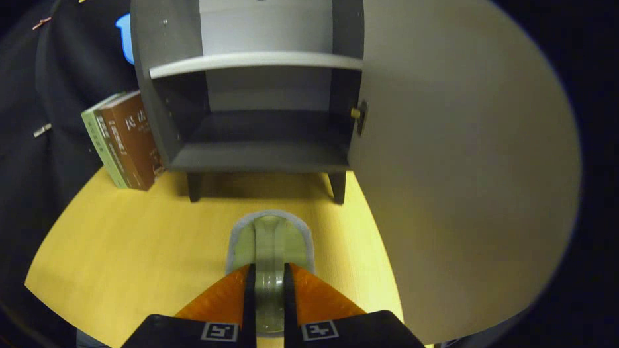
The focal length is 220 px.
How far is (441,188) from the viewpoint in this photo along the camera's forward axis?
15.1cm

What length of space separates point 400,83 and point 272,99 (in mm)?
372

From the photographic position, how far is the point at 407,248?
190 millimetres

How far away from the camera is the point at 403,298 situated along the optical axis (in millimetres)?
174

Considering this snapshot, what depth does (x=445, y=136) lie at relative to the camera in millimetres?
144

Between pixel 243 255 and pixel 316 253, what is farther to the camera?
pixel 316 253

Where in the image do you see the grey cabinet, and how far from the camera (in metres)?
(255, 154), 0.358 metres

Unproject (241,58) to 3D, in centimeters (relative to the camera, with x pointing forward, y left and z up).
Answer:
(24.6, 8.3, 18.2)

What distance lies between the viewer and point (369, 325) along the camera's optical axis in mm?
66

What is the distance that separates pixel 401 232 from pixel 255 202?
0.286 m

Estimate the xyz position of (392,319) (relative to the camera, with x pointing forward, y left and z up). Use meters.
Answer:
(0.067, -0.040, -0.069)

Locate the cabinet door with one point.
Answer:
(457, 151)

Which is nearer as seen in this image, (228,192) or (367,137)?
(367,137)

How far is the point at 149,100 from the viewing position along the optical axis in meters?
0.245

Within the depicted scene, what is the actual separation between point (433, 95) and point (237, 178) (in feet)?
1.375

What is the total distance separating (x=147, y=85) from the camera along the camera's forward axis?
0.231m

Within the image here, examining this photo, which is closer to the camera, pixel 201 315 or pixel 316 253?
pixel 201 315

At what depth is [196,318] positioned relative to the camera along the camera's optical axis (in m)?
0.070

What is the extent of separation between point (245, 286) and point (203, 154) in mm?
304
